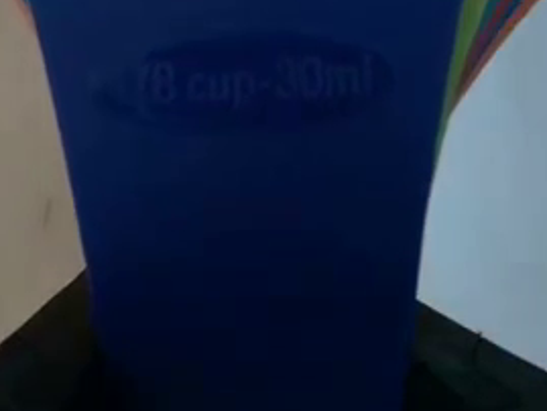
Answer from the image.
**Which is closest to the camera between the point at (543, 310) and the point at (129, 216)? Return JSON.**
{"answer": "point at (129, 216)"}

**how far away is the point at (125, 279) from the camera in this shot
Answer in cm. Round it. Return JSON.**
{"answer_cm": 7}

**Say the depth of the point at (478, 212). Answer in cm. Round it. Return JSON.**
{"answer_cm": 30}

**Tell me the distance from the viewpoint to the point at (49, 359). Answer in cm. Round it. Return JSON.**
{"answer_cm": 7}

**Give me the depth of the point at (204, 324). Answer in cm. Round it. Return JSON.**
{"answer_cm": 7}

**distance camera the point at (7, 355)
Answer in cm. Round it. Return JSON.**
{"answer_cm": 7}

